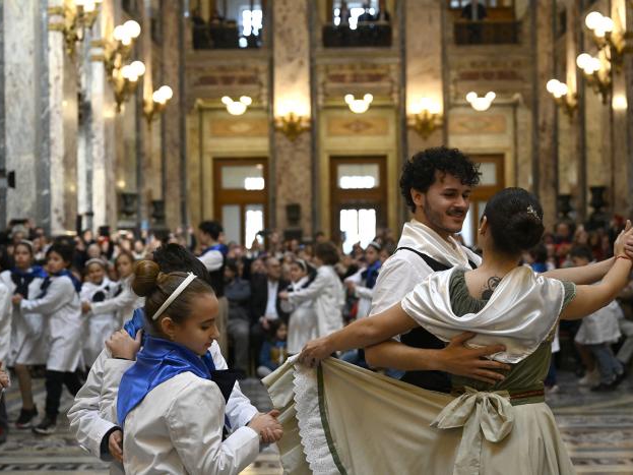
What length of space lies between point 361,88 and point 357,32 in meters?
1.43

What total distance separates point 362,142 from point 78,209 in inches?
402

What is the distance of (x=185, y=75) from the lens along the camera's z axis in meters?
27.1

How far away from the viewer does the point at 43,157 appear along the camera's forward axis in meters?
16.5

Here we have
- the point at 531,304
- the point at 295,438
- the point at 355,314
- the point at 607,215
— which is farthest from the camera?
the point at 607,215

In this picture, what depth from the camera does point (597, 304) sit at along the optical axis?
10.8 feet

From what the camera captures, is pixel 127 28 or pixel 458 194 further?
pixel 127 28

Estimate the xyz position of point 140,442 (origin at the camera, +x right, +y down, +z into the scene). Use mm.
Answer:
(-501, 585, 3040)

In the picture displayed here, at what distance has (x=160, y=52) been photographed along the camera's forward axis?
26350 millimetres

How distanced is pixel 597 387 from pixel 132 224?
1359 centimetres

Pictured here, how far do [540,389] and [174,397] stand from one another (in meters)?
1.13

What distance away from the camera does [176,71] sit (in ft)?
87.9

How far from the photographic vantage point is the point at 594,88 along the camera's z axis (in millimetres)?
20372

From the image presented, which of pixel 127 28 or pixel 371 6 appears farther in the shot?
pixel 371 6

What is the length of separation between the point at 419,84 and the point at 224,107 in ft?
17.8

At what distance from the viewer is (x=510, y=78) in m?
26.6

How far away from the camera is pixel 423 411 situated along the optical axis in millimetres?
3454

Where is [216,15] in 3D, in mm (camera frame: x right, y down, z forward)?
(-2568, -5711, 27525)

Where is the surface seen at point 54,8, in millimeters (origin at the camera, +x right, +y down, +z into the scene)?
(-4097, -3573, 16678)

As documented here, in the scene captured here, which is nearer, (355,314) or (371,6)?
(355,314)

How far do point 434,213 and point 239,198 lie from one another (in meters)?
25.3

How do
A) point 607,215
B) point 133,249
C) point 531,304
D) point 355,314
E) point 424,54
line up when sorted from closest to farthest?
point 531,304 → point 355,314 → point 133,249 → point 607,215 → point 424,54

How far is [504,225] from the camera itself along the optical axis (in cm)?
321
